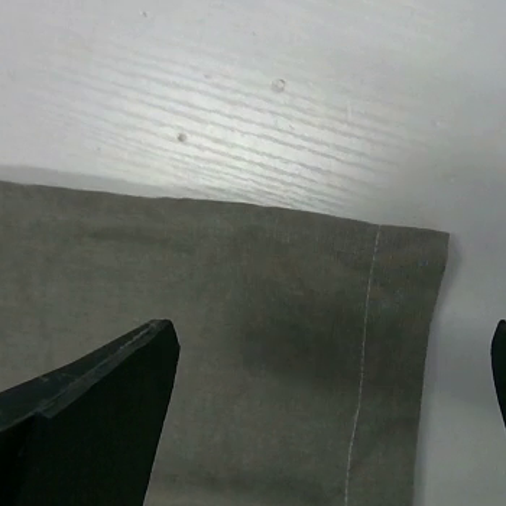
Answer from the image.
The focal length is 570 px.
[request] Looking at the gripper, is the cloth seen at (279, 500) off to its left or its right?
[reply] left
